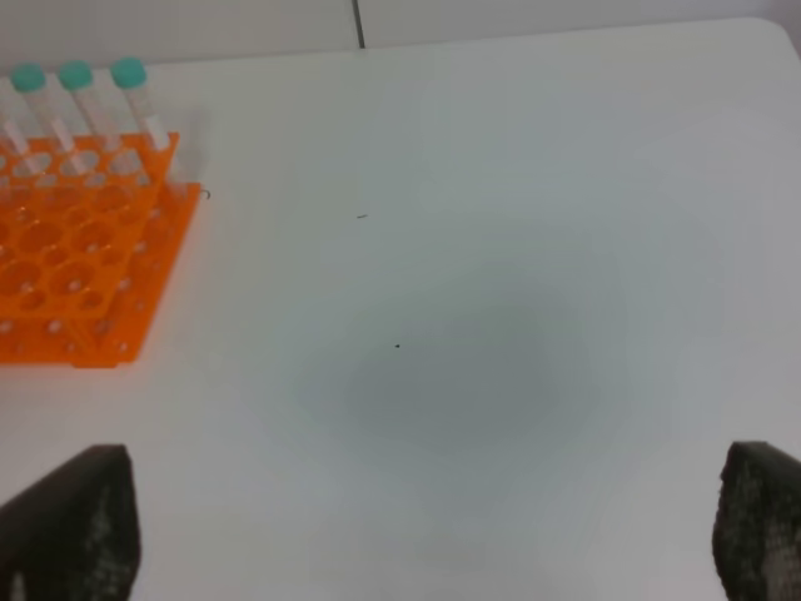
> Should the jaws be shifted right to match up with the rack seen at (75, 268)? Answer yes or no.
No.
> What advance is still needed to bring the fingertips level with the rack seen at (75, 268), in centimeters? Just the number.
34.7
